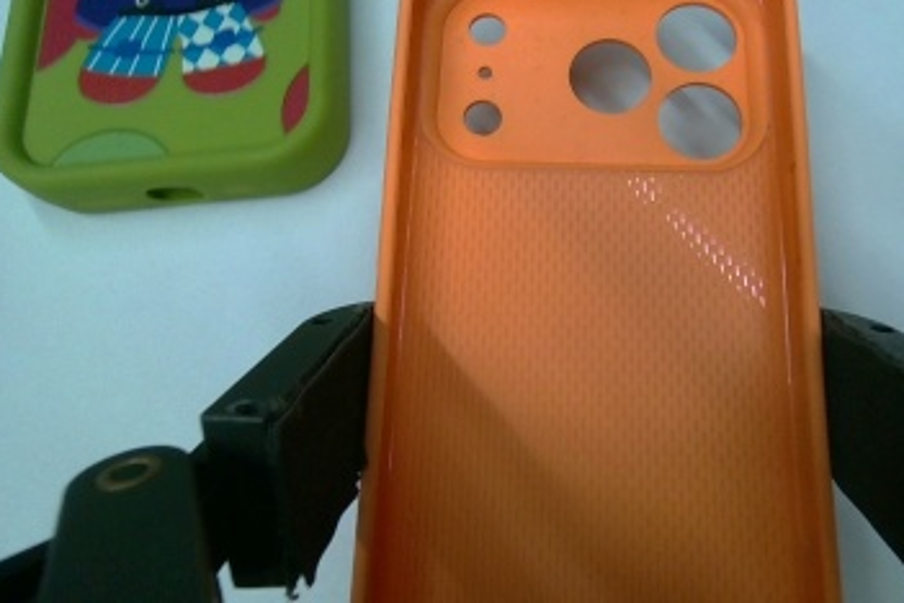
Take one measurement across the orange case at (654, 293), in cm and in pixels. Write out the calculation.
Real size: about 6.7 cm
Opposite edges: (379, 293), (815, 293)
Size in the image = 815 - 379 = 436 px
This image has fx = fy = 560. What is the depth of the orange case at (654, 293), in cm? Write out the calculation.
Distance = focal length * real size / size in the image = 560 * 6.7 / 436 = 8.6 cm
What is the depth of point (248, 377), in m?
0.07
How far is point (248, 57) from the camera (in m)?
0.12
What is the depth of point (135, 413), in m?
0.12
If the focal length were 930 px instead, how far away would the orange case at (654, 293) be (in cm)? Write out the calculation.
Distance = focal length * real size / size in the image = 930 * 6.7 / 436 = 14.3 cm
